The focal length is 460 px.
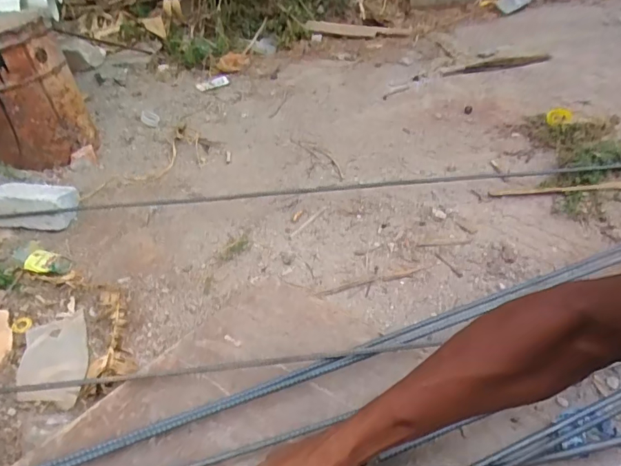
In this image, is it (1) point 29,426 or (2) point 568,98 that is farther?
(2) point 568,98

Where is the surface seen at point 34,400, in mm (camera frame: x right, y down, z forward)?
(-400, 242, 664)

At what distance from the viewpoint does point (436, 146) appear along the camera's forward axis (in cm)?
113.6

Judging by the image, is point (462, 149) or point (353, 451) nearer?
point (353, 451)

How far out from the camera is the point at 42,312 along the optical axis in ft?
2.695

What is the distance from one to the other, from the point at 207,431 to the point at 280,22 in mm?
1832

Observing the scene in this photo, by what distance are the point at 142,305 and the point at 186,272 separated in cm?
10.5

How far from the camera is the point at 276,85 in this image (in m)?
1.596

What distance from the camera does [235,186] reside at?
111.8 cm

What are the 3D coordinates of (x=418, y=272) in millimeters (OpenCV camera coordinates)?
(193, 71, 815)

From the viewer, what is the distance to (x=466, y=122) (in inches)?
48.14

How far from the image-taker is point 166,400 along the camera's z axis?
2.052 feet

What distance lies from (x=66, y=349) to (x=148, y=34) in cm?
179.2

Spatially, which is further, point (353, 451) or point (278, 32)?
point (278, 32)

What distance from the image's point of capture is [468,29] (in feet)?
5.945

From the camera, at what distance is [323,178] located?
110.7 cm

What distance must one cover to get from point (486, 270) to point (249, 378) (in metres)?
0.443

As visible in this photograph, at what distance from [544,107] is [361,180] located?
0.549 m

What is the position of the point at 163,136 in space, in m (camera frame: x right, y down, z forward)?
(-0.457, -0.300, 1.410)

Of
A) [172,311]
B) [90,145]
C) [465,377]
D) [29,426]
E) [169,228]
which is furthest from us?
[90,145]

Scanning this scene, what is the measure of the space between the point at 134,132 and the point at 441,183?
96.5cm

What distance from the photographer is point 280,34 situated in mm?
1958

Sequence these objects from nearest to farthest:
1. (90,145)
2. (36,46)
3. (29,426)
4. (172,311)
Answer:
(29,426) → (172,311) → (36,46) → (90,145)
